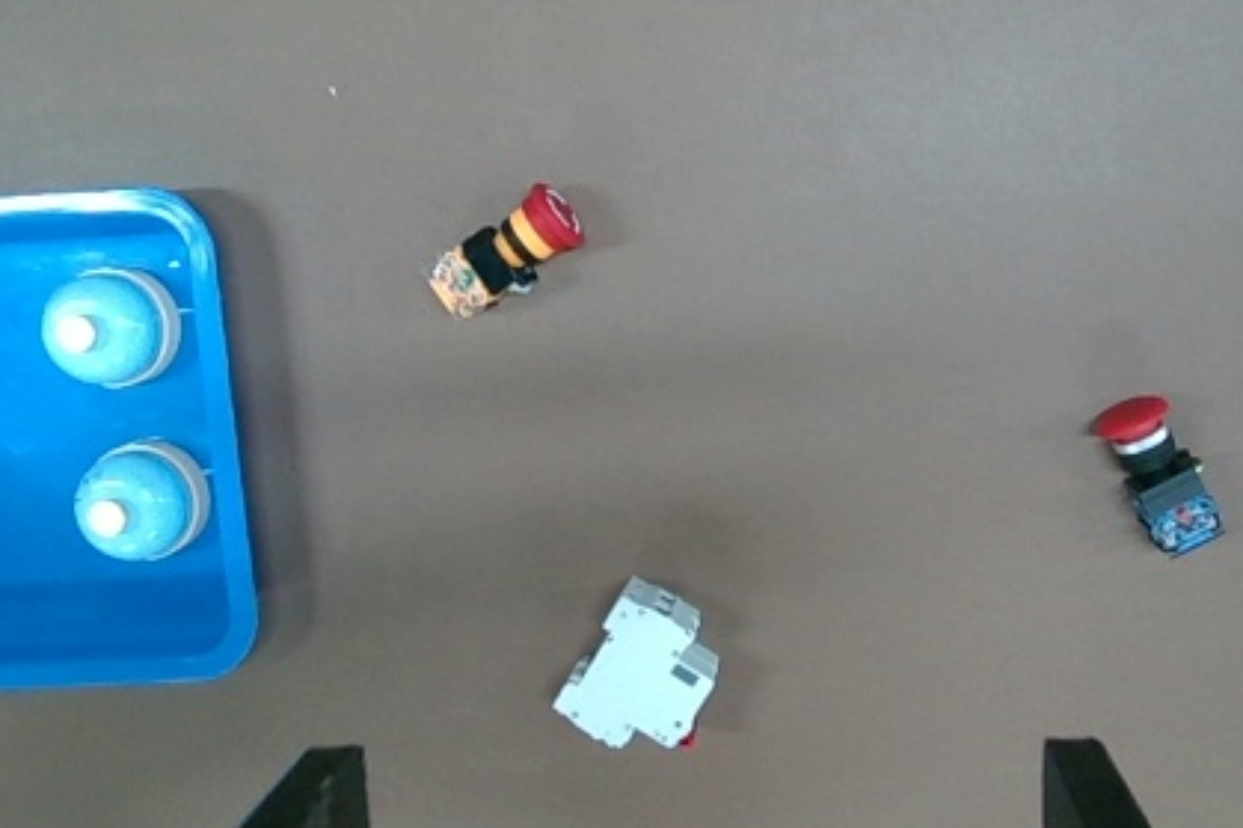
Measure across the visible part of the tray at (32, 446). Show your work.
Real size: about 26.3 cm
Edge pixels: (22, 197), (43, 686)
Apparent size = sqrt((43 - 22)^2 + (686 - 197)^2) = 489 px
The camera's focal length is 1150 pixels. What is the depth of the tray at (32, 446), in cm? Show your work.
Distance = focal length * real size / apparent size = 1150 * 26.3 / 489 = 61.9 cm
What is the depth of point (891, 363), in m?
0.605
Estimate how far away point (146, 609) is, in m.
0.637
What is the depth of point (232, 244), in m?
0.613
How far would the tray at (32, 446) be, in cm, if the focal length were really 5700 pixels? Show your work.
Distance = focal length * real size / apparent size = 5700 * 26.3 / 489 = 306.6 cm
